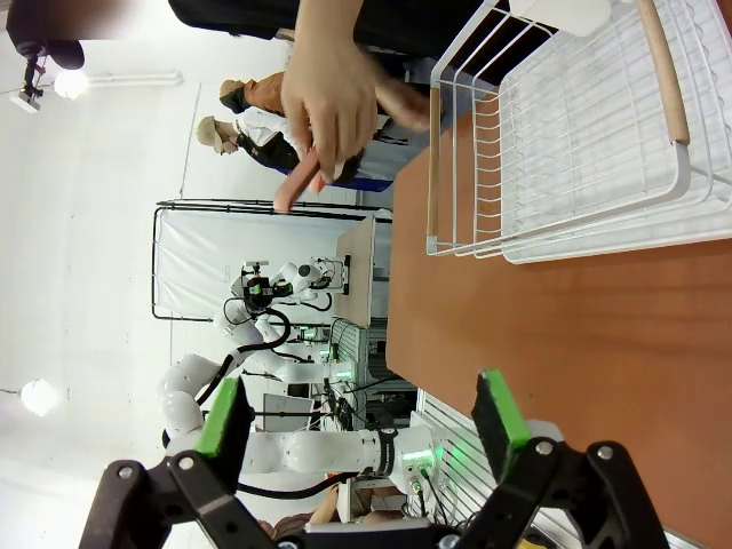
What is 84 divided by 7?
84 divided by 7 is 12.
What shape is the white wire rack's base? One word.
Rectangular
If I'm looking through this camera, how far away is the rack near (572, 137)?
The camera is 0.481 metres from the rack near (572, 137).
What's the front-to-back distance from the table near (572, 332) to the point at (419, 507), relative to the camera?
Approximately 0.553 metres.
Between the point at (549, 281) and the point at (349, 295), which is at greater depth?
The point at (349, 295) is the farther one.
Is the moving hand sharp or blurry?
The hand is partly blurred by motion.
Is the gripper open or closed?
It's open
What's the distance from my viewpoint to the point at (62, 294)?
Maybe 4.234 metres.
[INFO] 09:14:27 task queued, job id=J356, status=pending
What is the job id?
The job id is J356
